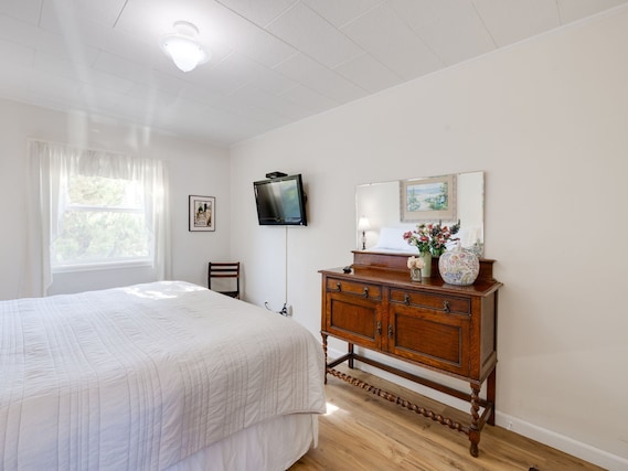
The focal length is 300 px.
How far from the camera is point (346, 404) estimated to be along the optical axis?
2.41 meters

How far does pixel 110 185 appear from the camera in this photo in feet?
11.7

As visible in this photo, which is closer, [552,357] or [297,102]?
[552,357]

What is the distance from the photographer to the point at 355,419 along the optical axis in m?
2.22

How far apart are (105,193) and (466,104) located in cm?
387

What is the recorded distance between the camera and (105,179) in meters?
3.52

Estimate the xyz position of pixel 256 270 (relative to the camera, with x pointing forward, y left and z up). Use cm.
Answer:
(420, 81, -49)

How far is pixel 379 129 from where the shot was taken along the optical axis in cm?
282

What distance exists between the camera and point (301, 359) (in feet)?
5.44

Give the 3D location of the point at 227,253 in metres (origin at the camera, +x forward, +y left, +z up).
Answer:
(4.64, 1.34, -0.27)

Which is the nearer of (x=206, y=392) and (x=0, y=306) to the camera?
(x=206, y=392)

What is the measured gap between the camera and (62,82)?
2.51 metres

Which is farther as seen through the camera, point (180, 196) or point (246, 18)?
point (180, 196)

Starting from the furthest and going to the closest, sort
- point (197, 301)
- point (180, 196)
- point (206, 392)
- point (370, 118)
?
point (180, 196), point (370, 118), point (197, 301), point (206, 392)

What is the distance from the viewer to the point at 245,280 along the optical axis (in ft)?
14.4

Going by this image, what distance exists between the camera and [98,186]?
3.49 metres

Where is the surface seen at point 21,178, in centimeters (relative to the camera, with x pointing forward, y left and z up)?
(294, 296, 58)

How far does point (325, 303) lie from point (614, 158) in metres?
2.08

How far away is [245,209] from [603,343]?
381 centimetres

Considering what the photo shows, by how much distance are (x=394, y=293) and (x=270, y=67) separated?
1929mm

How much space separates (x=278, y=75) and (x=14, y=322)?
2.42 meters

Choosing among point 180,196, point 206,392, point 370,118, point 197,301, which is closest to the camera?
point 206,392

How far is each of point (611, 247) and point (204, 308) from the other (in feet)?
8.09
